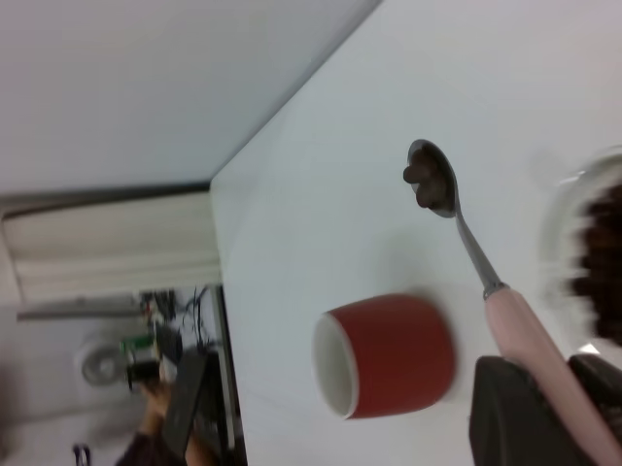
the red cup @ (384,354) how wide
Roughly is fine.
11 centimetres
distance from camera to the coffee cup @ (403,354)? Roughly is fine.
42 centimetres
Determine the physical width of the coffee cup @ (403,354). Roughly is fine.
11 centimetres
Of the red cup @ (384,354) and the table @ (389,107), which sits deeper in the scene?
the table
